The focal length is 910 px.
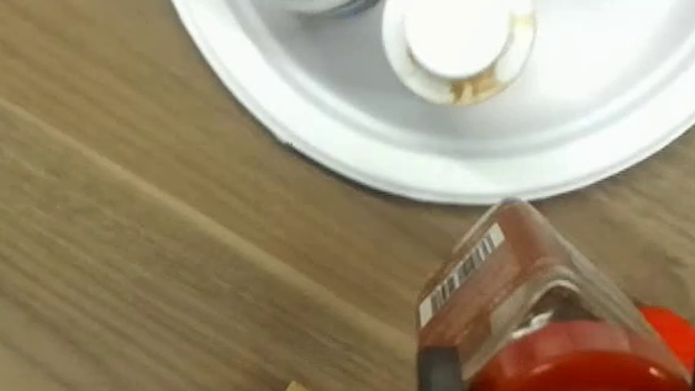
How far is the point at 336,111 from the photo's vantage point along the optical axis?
1.042ft

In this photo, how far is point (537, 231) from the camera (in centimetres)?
20.5

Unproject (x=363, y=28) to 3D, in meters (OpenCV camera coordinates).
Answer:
(0.006, -0.057, 0.321)

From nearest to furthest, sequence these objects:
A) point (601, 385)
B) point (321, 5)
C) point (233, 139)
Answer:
1. point (601, 385)
2. point (321, 5)
3. point (233, 139)

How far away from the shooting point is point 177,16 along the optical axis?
13.16 inches

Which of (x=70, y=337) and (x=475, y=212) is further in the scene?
(x=70, y=337)

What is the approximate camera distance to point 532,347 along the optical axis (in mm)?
145

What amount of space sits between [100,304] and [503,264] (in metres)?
0.211

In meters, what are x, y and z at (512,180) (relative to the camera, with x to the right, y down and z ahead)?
(0.057, -0.005, 0.310)

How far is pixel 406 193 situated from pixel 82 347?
145 millimetres

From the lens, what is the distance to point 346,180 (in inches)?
13.20

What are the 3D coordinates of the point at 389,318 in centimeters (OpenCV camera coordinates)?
(1.6, 4.7, 34.1)

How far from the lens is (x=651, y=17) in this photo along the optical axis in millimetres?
308

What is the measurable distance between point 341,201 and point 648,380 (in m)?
0.208

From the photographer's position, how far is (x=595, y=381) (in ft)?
0.450

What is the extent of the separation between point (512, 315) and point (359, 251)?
0.177m

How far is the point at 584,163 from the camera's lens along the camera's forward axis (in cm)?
30.6

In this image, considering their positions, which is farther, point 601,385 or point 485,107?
point 485,107

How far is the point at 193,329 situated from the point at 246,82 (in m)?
0.101

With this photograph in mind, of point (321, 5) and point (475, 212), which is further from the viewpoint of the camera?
point (475, 212)

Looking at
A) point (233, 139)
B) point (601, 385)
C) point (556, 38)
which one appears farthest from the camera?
point (233, 139)

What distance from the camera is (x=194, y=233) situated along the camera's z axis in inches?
13.63

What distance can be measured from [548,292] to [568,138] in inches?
6.05
